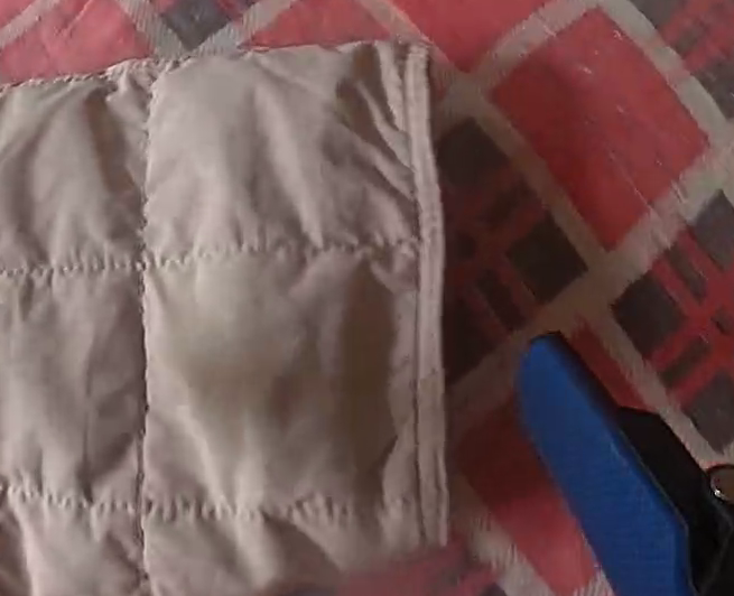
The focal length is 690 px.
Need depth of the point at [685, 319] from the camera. 0.146 m
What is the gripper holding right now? Nothing that can be seen
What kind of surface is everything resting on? It is a cloth with a red, grey and black plaid pattern.
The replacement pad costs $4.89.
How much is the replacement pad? $4.89
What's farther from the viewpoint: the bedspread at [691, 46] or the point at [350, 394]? The bedspread at [691, 46]
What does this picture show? A pale, quilted piece of fabric lies on a red, grey and black checked cloth, with a blue gripper finger at the lower right.
